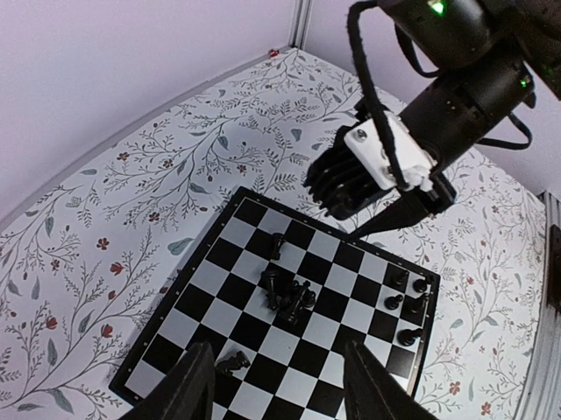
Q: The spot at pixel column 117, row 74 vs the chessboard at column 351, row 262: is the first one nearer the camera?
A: No
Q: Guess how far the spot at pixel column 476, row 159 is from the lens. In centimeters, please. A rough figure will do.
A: Approximately 52 centimeters
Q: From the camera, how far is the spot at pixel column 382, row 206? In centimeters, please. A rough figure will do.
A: Approximately 41 centimeters
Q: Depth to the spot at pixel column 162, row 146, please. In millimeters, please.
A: Approximately 421 millimeters
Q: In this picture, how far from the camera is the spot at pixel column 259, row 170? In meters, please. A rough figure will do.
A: Approximately 0.42 meters
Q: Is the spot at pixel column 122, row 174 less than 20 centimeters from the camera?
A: No
